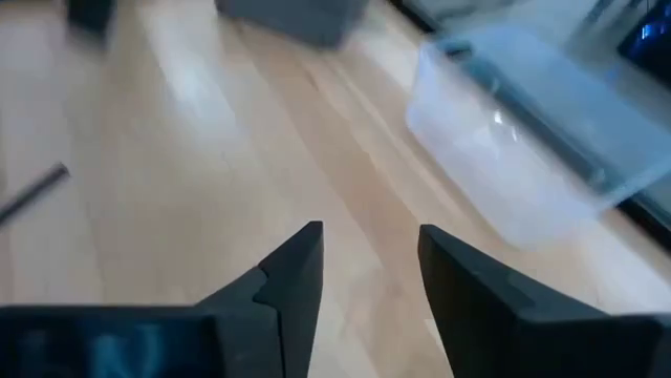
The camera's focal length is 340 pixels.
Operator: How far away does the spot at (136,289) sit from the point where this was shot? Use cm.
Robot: Approx. 23.0 cm
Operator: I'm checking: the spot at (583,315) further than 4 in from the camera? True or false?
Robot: False
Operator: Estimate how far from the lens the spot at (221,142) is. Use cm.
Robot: Approx. 31.4 cm
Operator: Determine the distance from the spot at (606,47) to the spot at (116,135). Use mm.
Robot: Approx. 2865 mm
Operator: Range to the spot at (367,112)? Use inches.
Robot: Approx. 14.3 in
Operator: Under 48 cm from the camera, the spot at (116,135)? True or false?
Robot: True
